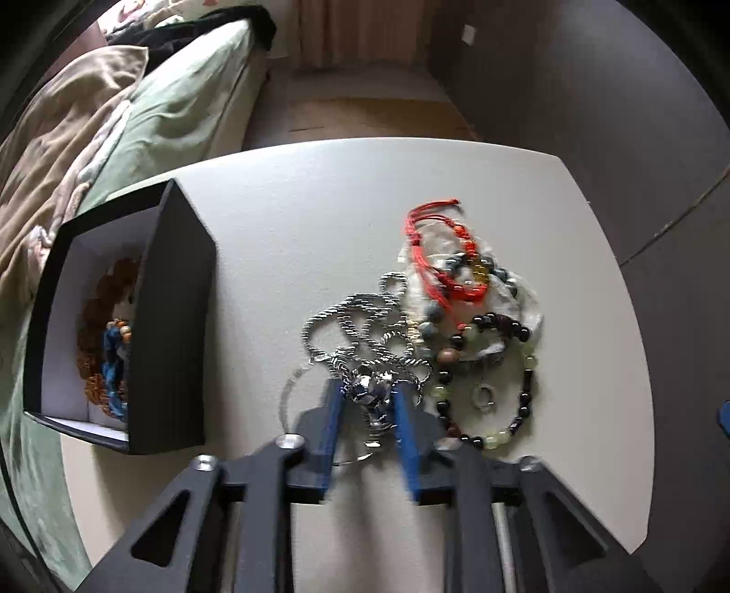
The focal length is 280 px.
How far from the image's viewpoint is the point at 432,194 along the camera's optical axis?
16.5 cm

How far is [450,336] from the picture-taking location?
0.396ft

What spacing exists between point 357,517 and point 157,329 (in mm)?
118

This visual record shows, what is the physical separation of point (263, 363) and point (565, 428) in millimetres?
167

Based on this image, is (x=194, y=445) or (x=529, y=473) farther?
(x=194, y=445)

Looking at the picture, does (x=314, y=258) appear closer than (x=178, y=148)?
Yes

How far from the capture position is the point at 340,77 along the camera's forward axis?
965 mm

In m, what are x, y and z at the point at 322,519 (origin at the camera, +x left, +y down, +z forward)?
(0.020, 0.093, 0.104)

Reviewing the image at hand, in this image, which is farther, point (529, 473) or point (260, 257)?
point (260, 257)

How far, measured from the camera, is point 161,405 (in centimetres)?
8.3

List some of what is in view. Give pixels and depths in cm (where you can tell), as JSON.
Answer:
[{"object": "red cord bracelet", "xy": [437, 255]}, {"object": "table", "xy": [296, 220], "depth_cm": 15.4}, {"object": "silver chain", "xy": [365, 328]}]

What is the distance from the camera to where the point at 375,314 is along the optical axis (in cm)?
13.8

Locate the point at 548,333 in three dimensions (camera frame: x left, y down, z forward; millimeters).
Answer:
(-104, 9, 137)

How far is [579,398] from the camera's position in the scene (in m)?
0.12

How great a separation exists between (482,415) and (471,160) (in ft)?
0.58

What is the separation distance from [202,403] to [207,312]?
4.9 cm

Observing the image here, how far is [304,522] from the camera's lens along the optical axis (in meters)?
0.10

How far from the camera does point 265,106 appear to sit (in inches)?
34.24
